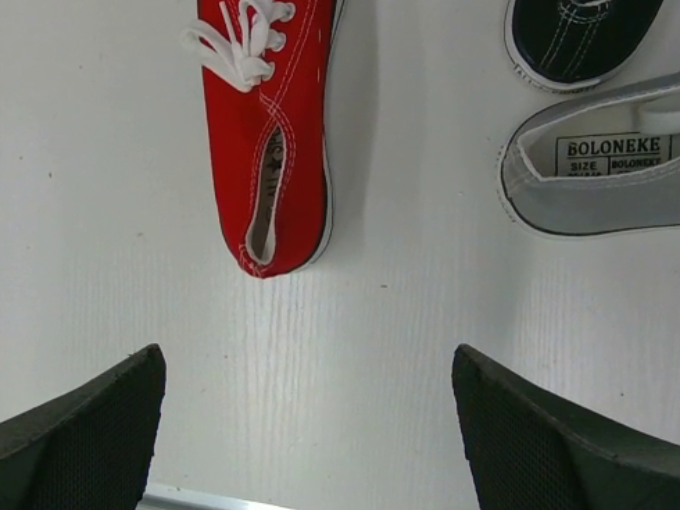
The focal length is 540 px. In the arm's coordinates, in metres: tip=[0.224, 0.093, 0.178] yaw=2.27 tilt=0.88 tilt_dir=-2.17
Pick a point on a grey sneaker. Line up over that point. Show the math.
Grey sneaker: pixel (655, 153)
Where the gripper would land: (398, 308)
Gap right in the picture ≈ 0.124 m
Gap up in the picture ≈ 0.076 m
Picture right, in the arm's axes = (cos(yaw), sin(yaw)) = (cos(2.27), sin(2.27)) = (-0.644, 0.765)
Picture up, in the arm's axes = (-sin(yaw), cos(yaw)) = (-0.765, -0.644)
Move = gap right · picture right + gap up · picture up = 0.124 · (-0.644, 0.765) + 0.076 · (-0.765, -0.644) = (-0.138, 0.046) m
Goal = tip + move = (0.224, 0.093) + (-0.138, 0.046) = (0.086, 0.139) m
Length of the move = √((-0.138)² + 0.046²) = 0.145 m
Lined up before the move (within 0.02 m)? 0.145 ≥ 0.02, so no
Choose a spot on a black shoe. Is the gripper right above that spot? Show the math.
Black shoe: pixel (584, 4)
Where the gripper would land: (398, 308)
Gap right in the picture ≈ 0.083 m
Gap up in the picture ≈ 0.122 m
Picture right, in the arm's axes = (cos(yaw), sin(yaw)) = (cos(2.27), sin(2.27)) = (-0.644, 0.765)
Picture up, in the arm's axes = (-sin(yaw), cos(yaw)) = (-0.765, -0.644)
Move = gap right · picture right + gap up · picture up = 0.083 · (-0.644, 0.765) + 0.122 · (-0.765, -0.644) = (-0.147, -0.015) m
Goal = tip + move = (0.224, 0.093) + (-0.147, -0.015) = (0.077, 0.078) m
Length of the move = √((-0.147)² + (-0.015)²) = 0.148 m
Lined up (within 0.02 m)? 0.148 ≥ 0.02, so no
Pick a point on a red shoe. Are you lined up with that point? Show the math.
Red shoe: pixel (274, 0)
Where the gripper would land: (398, 308)
Gap right in the picture ≈ -0.053 m
Gap up in the picture ≈ 0.157 m
Picture right, in the arm's axes = (cos(yaw), sin(yaw)) = (cos(2.27), sin(2.27)) = (-0.644, 0.765)
Picture up, in the arm's axes = (-sin(yaw), cos(yaw)) = (-0.765, -0.644)
Move = gap right · picture right + gap up · picture up = -0.053 · (-0.644, 0.765) + 0.157 · (-0.765, -0.644) = (-0.086, -0.142) m
Goal = tip + move = (0.224, 0.093) + (-0.086, -0.142) = (0.138, -0.049) m
Length of the move = √((-0.086)² + (-0.142)²) = 0.166 m
Lined up (within 0.02 m)? 0.166 ≥ 0.02, so no
